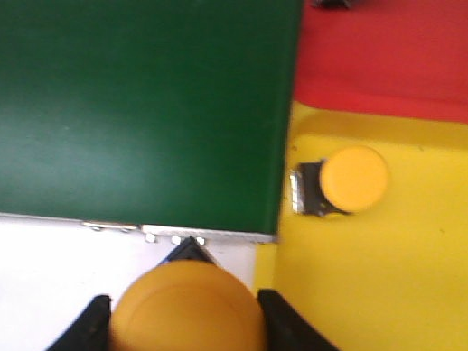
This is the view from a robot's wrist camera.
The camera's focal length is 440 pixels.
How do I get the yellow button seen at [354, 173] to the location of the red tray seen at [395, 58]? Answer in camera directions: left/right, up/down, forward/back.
Right: 0.062 m, up: 0.091 m and forward: 0.085 m
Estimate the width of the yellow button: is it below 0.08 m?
Yes
